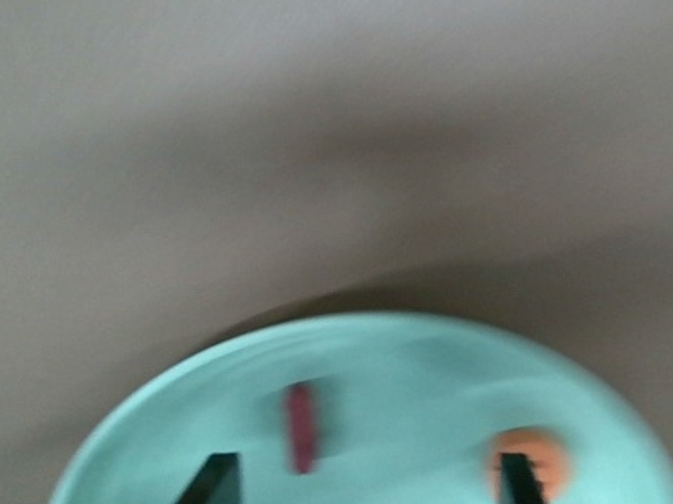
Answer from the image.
> Estimate depth: point 201,23. Use millimeters. No need to be exact.
170
> Which has the lower depth value, point 616,372 or point 554,20?
point 554,20
> Is point 505,302 more distant from the camera than 100 millimetres?
Yes
> Tell me the distance from the viewpoint to point 44,460. Use millimeters. No need to be exact.
216
> Are the camera and point 95,495 separated by more than 300 millimetres?
No
> So is point 205,72 further from the camera than 70 millimetres, would you say?
Yes
